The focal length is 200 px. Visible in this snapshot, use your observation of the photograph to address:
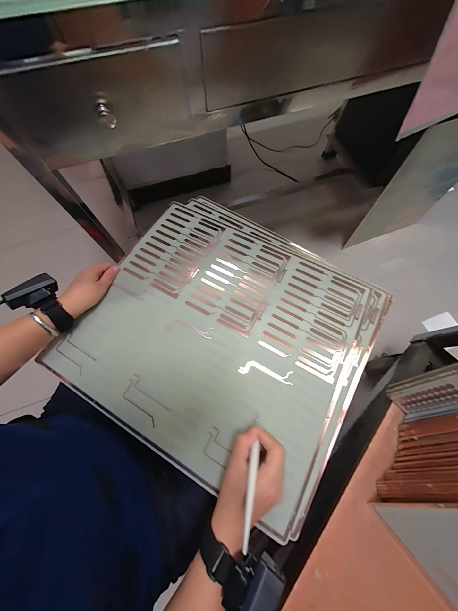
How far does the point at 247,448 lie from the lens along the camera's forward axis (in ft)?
0.890

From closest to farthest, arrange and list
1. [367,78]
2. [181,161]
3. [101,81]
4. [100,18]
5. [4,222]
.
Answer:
[100,18] → [101,81] → [4,222] → [367,78] → [181,161]

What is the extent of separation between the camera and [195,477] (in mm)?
292

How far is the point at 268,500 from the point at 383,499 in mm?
310

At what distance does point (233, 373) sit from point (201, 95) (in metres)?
0.468

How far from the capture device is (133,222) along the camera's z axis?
1.057 meters

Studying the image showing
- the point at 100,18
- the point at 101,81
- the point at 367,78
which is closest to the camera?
the point at 100,18

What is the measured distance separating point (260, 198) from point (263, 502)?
103.8 centimetres

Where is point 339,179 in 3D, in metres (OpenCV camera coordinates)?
(0.549, -0.629, 1.006)

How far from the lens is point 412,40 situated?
39.1 centimetres

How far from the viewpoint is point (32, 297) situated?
0.318m

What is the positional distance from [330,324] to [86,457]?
1.491ft

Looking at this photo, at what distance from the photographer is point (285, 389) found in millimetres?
338

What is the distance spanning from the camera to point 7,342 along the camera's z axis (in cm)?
30.3

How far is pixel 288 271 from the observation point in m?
0.419

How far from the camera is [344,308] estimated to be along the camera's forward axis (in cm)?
38.8

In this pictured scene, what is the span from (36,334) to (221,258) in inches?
13.57

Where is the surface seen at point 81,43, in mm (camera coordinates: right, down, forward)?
(-180, -320, 247)

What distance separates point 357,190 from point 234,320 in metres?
1.074

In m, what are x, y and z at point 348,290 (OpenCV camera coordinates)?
(0.238, -0.030, 0.404)

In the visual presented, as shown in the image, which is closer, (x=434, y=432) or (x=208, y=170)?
(x=434, y=432)

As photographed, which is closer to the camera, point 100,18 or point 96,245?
point 100,18

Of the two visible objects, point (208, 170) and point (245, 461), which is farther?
point (208, 170)
